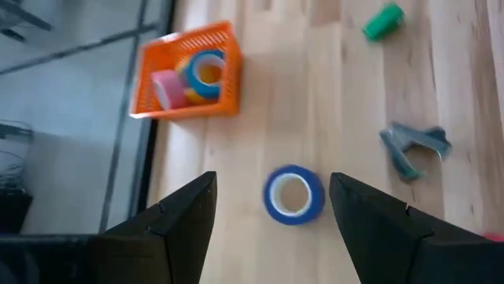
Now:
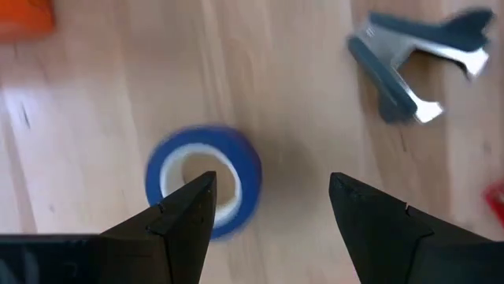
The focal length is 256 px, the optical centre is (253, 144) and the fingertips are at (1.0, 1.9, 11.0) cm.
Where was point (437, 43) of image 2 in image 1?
[423, 141]
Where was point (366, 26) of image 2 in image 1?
[389, 128]
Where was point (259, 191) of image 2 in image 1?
[323, 206]
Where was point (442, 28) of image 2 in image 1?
[425, 134]
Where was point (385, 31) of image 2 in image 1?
[398, 131]
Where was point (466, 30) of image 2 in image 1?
[437, 136]
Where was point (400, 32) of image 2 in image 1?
[405, 133]
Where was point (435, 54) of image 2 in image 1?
[424, 146]
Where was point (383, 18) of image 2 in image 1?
[397, 125]
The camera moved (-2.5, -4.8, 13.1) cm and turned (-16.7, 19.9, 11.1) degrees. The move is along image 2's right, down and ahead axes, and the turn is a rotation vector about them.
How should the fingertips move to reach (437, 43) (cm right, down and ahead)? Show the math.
Same point in image 1: (423, 141)
Lens distortion: small
With the camera's turn undone = (423, 141) rotated by (16.7, -19.9, -11.1) degrees = (311, 47)
Parallax in x = 311 - 437 = -126 px
Pixels from centre = 311 - 253 = 58 px
Depth = (focal length · move right - pixels from centre · move ahead) / parallax = (256 · (-2.5) - 58 · 13.1) / (-126) = (-640 - 759.8) / (-126) = -1399.8 / (-126) = 11.1 cm
Right of the camera = (x - centre x) · depth / focal length = (437 - 253) · 11.1 / 256 = 8.0 cm
Down from the camera = (y - centre y) · depth / focal length = (43 - 144) · 11.1 / 256 = -4.4 cm
Offset = (right, down, depth) - fingertips = (8.0, -4.4, 11.1) - (1.0, 1.9, 11.0) = (7.0, -6.3, 0.1) cm
Between the fingers? no
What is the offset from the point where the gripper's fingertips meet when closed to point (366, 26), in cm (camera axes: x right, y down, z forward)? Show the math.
Same point in image 1: (389, 128)
Lens distortion: small
With the camera's turn undone = (389, 128) rotated by (16.7, -19.9, -11.1) degrees = (283, 38)
Parallax in x = 283 - 366 = -83 px
Pixels from centre = 283 - 253 = 30 px
Depth = (focal length · move right - pixels from centre · move ahead) / parallax = (256 · (-2.5) - 30 · 13.1) / (-83) = (-640 - 393) / (-83) = -1033 / (-83) = 12.4 cm
Right of the camera = (x - centre x) · depth / focal length = (366 - 253) · 12.4 / 256 = 5.5 cm
Down from the camera = (y - centre y) · depth / focal length = (26 - 144) · 12.4 / 256 = -5.7 cm
Offset = (right, down, depth) - fingertips = (5.5, -5.7, 12.4) - (1.0, 1.9, 11.0) = (4.5, -7.6, 1.4) cm
Between the fingers? no
